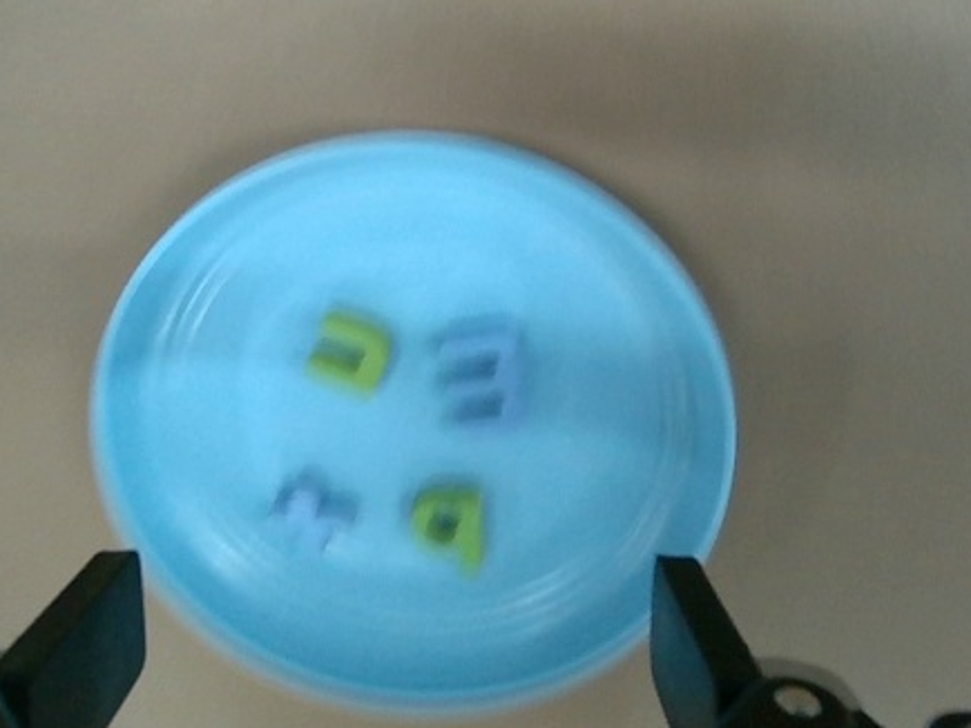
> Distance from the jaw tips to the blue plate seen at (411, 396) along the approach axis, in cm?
12.5 centimeters
